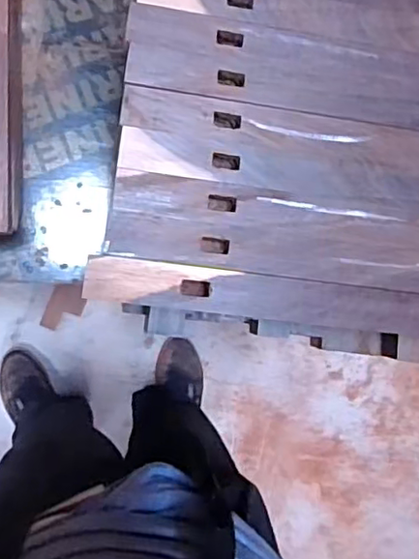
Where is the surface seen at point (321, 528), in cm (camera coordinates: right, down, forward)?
(23.3, 51.5, 138.2)

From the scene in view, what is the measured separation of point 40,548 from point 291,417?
3.532 ft

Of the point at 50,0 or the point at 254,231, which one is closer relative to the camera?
the point at 254,231

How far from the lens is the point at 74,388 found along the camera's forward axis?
1.28 metres

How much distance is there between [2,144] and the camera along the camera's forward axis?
44.1 cm

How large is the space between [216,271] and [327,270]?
7.9 centimetres

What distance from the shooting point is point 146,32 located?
0.40 meters

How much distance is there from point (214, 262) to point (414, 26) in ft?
0.78

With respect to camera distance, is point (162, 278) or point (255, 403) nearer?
point (162, 278)

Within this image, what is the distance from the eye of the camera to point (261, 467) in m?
1.38

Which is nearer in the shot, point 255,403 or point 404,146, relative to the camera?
point 404,146

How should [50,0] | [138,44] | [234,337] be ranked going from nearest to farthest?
[138,44]
[50,0]
[234,337]

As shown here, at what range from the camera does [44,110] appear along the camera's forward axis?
1.934 ft

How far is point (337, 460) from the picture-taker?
4.620ft

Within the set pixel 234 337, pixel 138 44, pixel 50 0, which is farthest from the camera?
pixel 234 337

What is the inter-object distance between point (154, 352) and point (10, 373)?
0.30m

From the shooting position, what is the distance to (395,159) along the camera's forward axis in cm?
43.9

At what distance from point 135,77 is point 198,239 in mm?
121

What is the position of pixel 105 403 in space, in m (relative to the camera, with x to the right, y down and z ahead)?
(-0.218, 0.251, 1.291)

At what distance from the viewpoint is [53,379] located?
1.28m

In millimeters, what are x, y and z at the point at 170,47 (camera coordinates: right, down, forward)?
(-28, -165, 408)

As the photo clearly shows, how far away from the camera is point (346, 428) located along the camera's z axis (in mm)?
1414

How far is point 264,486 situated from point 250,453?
2.82 inches
